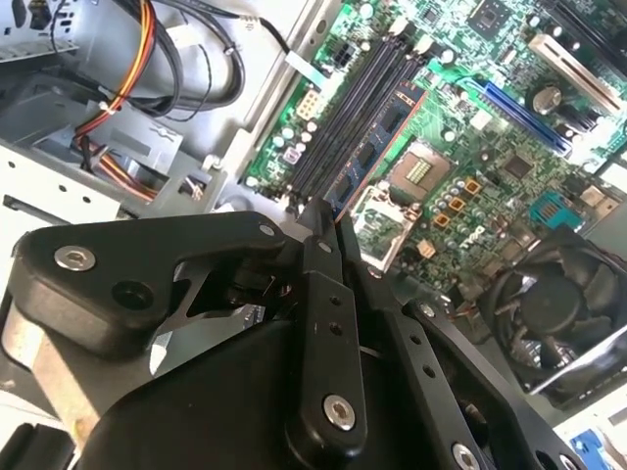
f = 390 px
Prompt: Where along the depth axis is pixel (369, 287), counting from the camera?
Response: Roughly 11.2 centimeters

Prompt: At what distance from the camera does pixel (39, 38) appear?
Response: Roughly 23.5 centimeters

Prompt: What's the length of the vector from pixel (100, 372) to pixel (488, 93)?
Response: Roughly 29.4 centimeters

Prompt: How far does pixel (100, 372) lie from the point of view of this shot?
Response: Roughly 6.3 centimeters

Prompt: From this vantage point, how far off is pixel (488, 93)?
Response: Roughly 27.6 centimeters

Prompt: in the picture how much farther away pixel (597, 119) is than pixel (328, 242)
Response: Roughly 16.2 centimeters

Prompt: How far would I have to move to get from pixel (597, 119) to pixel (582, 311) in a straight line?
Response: Roughly 15.1 centimeters

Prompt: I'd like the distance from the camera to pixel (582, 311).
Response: Roughly 24.1 centimeters

